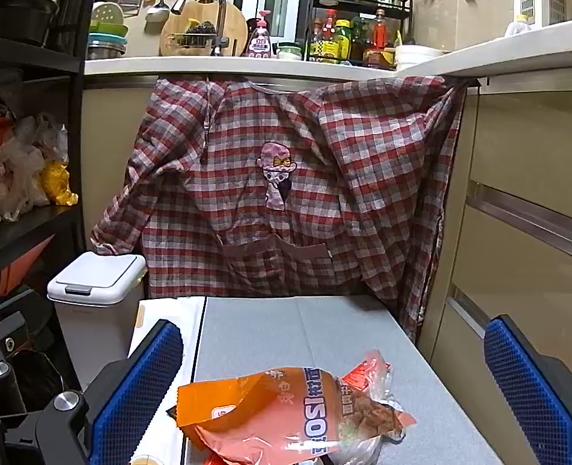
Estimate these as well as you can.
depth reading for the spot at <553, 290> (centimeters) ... 32.6
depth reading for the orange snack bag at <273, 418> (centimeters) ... 36.5
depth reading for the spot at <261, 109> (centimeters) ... 82.0
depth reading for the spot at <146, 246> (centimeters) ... 87.8
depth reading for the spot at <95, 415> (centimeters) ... 7.3
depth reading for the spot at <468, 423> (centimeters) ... 42.5
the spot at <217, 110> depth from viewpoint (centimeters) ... 84.0
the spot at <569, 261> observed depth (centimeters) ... 30.4
